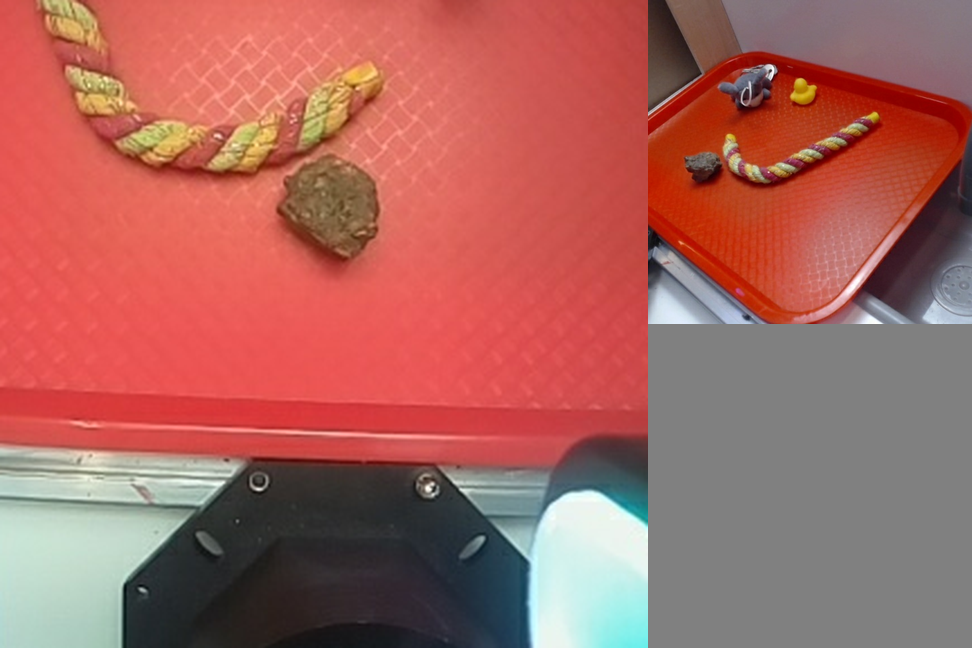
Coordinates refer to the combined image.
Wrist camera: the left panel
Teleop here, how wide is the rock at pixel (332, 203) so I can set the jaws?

In reality, the rock at pixel (332, 203) is 0.036 metres wide.

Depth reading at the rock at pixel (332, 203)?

In this image, the depth of the rock at pixel (332, 203) is roughly 0.261 metres.

